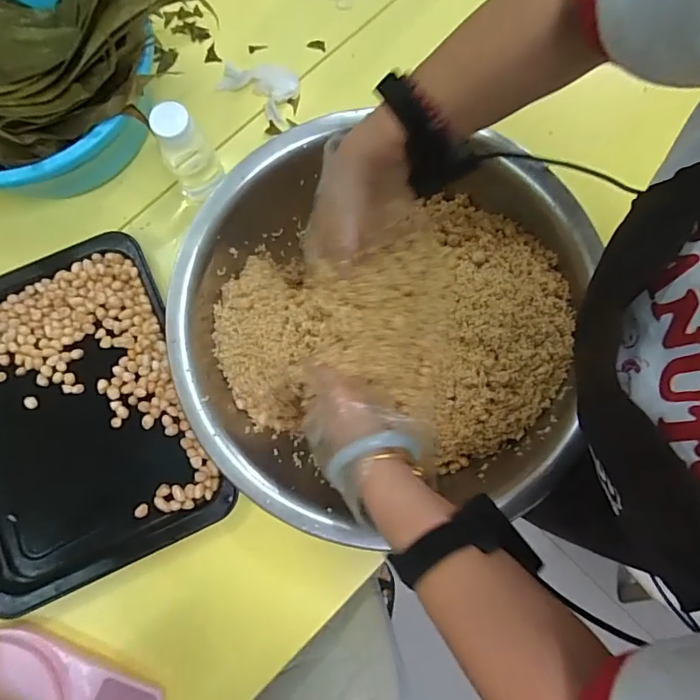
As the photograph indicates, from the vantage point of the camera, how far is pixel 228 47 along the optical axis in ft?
2.080

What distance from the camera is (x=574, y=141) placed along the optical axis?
0.640 meters

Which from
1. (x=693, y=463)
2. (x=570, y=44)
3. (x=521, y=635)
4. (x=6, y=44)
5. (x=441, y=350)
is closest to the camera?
(x=693, y=463)

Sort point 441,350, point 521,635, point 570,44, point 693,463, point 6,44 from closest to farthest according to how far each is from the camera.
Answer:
point 693,463 < point 521,635 < point 570,44 < point 441,350 < point 6,44

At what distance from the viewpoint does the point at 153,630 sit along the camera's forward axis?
1.777ft

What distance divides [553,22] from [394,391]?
300 mm

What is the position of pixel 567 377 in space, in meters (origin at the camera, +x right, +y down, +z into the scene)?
(0.212, 0.027, 0.478)

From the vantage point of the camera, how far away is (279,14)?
0.653 meters

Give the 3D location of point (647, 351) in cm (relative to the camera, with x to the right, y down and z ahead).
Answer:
(15.7, 0.1, 26.0)

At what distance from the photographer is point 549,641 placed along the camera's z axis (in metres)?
0.277

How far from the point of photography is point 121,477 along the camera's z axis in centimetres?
60.7

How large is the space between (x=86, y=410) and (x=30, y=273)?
173mm

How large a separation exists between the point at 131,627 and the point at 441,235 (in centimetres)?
53.9

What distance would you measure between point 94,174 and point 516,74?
48.3cm

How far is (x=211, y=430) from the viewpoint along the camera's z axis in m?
0.435

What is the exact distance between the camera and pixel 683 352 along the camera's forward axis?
24.1cm

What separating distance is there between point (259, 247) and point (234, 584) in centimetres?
39.3

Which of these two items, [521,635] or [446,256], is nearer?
[521,635]

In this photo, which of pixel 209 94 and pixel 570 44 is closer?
pixel 570 44

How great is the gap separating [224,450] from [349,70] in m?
0.515

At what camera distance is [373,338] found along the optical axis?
0.427 metres

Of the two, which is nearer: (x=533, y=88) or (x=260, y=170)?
(x=533, y=88)

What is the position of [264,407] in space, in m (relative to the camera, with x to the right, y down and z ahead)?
(-0.087, 0.058, 0.498)
